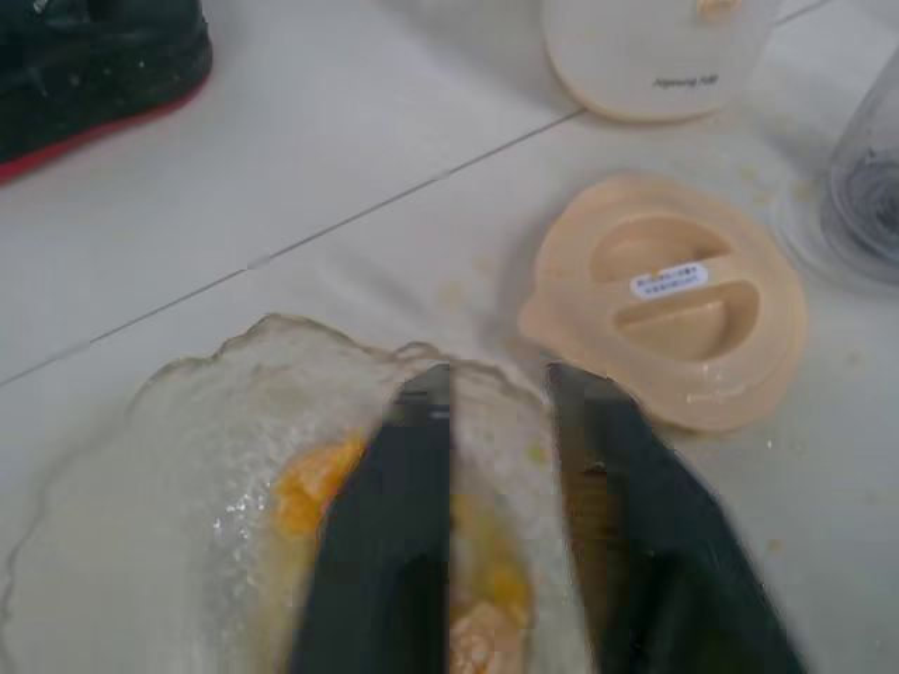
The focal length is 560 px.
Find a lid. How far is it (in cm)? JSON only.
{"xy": [666, 294], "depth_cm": 26.8}
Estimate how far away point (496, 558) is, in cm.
22.7
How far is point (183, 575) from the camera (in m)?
0.221
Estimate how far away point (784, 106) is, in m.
0.357
